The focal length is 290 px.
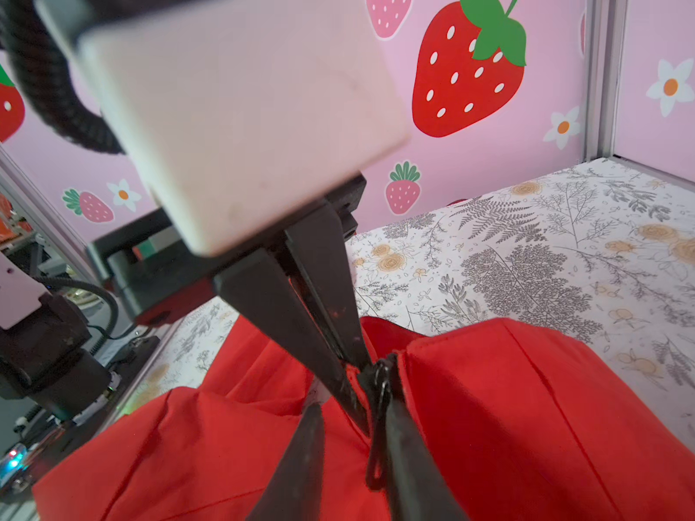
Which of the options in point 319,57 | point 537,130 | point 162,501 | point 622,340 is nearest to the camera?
point 319,57

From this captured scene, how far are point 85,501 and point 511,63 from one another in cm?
65.6

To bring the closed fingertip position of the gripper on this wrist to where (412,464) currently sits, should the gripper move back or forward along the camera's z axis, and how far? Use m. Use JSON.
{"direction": "back", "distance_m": 0.027}

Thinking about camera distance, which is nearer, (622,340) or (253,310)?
(253,310)

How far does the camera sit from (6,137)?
21.42 inches

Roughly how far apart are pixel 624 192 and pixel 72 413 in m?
0.724

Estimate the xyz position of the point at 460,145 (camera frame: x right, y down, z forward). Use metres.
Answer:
(0.209, -0.197, 0.531)

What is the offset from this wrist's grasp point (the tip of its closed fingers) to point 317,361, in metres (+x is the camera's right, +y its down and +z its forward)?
(-0.013, -0.016, 0.008)

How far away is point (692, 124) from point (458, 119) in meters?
0.300

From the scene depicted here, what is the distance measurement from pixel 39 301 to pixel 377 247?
0.407 m

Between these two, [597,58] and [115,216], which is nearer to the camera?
[597,58]

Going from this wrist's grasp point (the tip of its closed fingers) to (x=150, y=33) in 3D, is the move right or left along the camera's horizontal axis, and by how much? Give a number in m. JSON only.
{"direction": "left", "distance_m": 0.034}

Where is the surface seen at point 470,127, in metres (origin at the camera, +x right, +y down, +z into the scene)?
(0.220, -0.222, 0.516)

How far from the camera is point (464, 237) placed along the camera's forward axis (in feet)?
1.361

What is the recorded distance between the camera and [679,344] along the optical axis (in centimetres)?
21.3

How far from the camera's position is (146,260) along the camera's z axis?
3.46 inches

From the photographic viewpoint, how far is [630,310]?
24.8cm

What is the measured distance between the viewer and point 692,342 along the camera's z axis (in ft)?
0.692

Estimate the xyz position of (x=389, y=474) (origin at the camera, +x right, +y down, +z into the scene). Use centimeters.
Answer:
(1.1, 5.2, 7.7)

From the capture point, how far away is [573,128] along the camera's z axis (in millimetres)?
508

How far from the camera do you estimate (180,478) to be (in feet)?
0.548

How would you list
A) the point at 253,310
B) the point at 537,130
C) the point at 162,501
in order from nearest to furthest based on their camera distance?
the point at 253,310 < the point at 162,501 < the point at 537,130

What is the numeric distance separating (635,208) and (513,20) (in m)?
0.312

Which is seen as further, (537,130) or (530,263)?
(537,130)

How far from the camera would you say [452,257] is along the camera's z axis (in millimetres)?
389

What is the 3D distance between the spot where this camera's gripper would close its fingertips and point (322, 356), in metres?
0.023

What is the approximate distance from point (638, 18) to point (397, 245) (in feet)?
1.428
